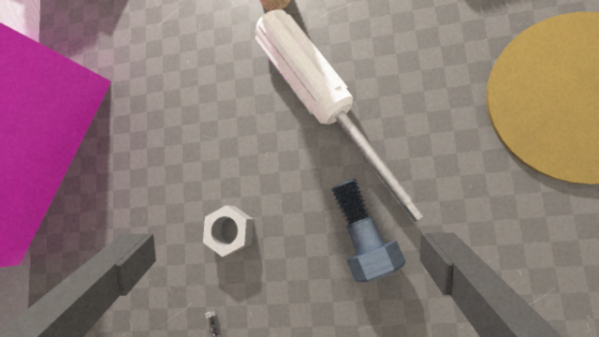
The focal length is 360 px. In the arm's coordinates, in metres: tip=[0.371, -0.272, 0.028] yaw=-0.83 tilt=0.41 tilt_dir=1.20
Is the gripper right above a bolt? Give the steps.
Bolt: at (366, 237)
Where the gripper would land: (321, 235)
Error right in the picture ≈ 0.027 m
Error up in the picture ≈ 0.000 m
Picture right, in the arm's axes = (cos(yaw), sin(yaw)) = (cos(-0.83), sin(-0.83)) = (0.675, -0.738)
Picture up, in the arm's axes = (-sin(yaw), cos(yaw)) = (0.738, 0.675)
Move = error right · picture right + error up · picture up = 0.027 · (0.675, -0.738) + 0.000 · (0.738, 0.675) = (0.018, -0.020) m
New position = tip + move = (0.371, -0.272) + (0.018, -0.020) = (0.389, -0.292) m
Length of the move = √(0.018² + (-0.020)²) = 0.027 m
Lined up (within 0.02 m)? 0.027 ≥ 0.02, so no
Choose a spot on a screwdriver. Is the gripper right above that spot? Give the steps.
Screwdriver: at (320, 90)
Where the gripper would land: (321, 235)
Error right in the picture ≈ 0.004 m
Error up in the picture ≈ 0.080 m
Picture right, in the arm's axes = (cos(yaw), sin(yaw)) = (cos(-0.83), sin(-0.83)) = (0.675, -0.738)
Picture up, in the arm's axes = (-sin(yaw), cos(yaw)) = (0.738, 0.675)
Move = error right · picture right + error up · picture up = 0.004 · (0.675, -0.738) + 0.080 · (0.738, 0.675) = (0.062, 0.051) m
New position = tip + move = (0.371, -0.272) + (0.062, 0.051) = (0.433, -0.221) m
Length of the move = √(0.062² + 0.051²) = 0.080 m
Lined up (within 0.02 m)? 0.080 ≥ 0.02, so no
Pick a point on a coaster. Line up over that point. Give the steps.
Coaster: at (550, 97)
Where the gripper would land: (321, 235)
Error right in the picture ≈ 0.126 m
Error up in the picture ≈ 0.074 m
Picture right, in the arm's axes = (cos(yaw), sin(yaw)) = (cos(-0.83), sin(-0.83)) = (0.675, -0.738)
Picture up, in the arm's axes = (-sin(yaw), cos(yaw)) = (0.738, 0.675)
Move = error right · picture right + error up · picture up = 0.126 · (0.675, -0.738) + 0.074 · (0.738, 0.675) = (0.140, -0.043) m
New position = tip + move = (0.371, -0.272) + (0.140, -0.043) = (0.511, -0.315) m
Length of the move = √(0.140² + (-0.043)²) = 0.146 m
Lined up already (within 0.02 m)? 0.146 ≥ 0.02, so no
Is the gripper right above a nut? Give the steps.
Nut: at (215, 230)
Where the gripper would land: (321, 235)
Error right in the picture ≈ -0.063 m
Error up in the picture ≈ 0.002 m
Picture right, in the arm's axes = (cos(yaw), sin(yaw)) = (cos(-0.83), sin(-0.83)) = (0.675, -0.738)
Picture up, in the arm's axes = (-sin(yaw), cos(yaw)) = (0.738, 0.675)
Move = error right · picture right + error up · picture up = -0.063 · (0.675, -0.738) + 0.002 · (0.738, 0.675) = (-0.041, 0.048) m
New position = tip + move = (0.371, -0.272) + (-0.041, 0.048) = (0.330, -0.224) m
Length of the move = √((-0.041)² + 0.048²) = 0.063 m
Lined up (within 0.02 m)? 0.063 ≥ 0.02, so no
